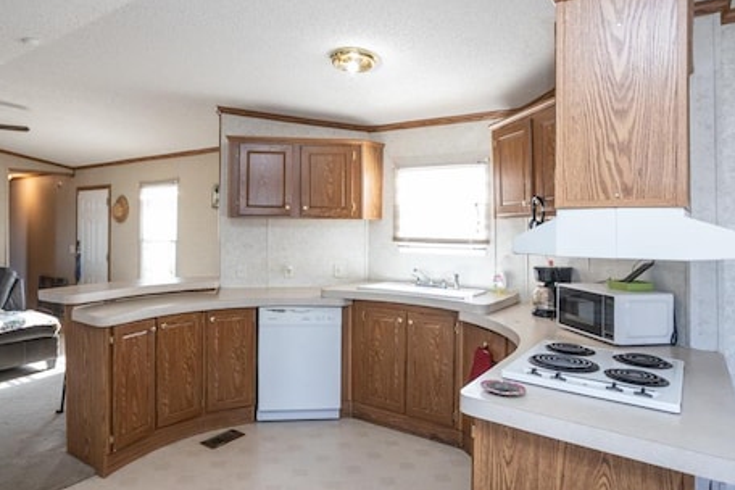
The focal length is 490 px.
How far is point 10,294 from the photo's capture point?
5.27m

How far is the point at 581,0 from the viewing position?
1561mm

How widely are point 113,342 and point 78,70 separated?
6.20ft

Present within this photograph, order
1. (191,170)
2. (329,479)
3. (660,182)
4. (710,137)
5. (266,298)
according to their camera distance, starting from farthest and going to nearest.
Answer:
1. (191,170)
2. (266,298)
3. (329,479)
4. (710,137)
5. (660,182)

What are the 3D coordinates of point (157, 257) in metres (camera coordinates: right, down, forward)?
(-2.91, 0.16, 6.52)

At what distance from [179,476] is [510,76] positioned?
3098 mm

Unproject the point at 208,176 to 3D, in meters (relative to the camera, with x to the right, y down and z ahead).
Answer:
(-1.97, -0.85, 5.84)

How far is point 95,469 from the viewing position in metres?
2.81

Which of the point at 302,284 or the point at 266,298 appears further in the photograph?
the point at 302,284

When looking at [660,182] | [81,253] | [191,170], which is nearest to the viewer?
[660,182]

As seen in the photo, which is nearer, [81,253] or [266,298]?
[266,298]

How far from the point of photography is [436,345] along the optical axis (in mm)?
3385

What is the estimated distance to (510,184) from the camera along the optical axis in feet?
11.0

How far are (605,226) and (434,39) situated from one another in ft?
4.75

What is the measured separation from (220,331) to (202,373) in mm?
304

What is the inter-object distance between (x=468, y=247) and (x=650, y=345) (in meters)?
1.77

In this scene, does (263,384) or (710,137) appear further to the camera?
(263,384)

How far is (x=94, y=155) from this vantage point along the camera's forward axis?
6.49m

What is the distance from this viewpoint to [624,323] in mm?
2284

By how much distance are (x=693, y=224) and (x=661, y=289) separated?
3.68 feet

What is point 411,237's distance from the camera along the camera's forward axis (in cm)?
423

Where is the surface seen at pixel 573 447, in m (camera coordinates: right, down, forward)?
(0.59, 0.58, 1.53)

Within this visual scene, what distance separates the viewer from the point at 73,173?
7483 millimetres
